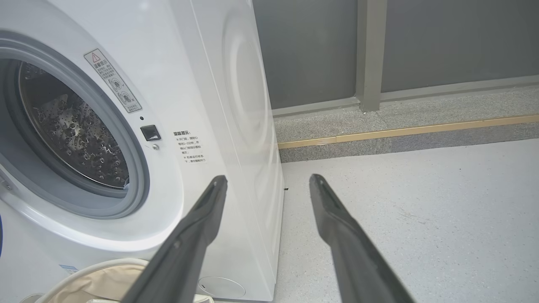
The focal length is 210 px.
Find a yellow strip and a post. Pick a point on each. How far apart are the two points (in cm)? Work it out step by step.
Yellow strip: pixel (400, 132), depth ≈ 88.1 cm
Post: pixel (368, 54), depth ≈ 95.0 cm
Offset in the image plane ≈ 38.2 cm
Depth offset = 95.0 - 88.1 = 6.9 cm
Distance = √(offset in the image plane² + depth offset²) = √(38.2² + 6.9²) = 38.8 cm
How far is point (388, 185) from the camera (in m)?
0.768
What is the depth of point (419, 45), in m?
0.970
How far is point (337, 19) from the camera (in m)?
0.962
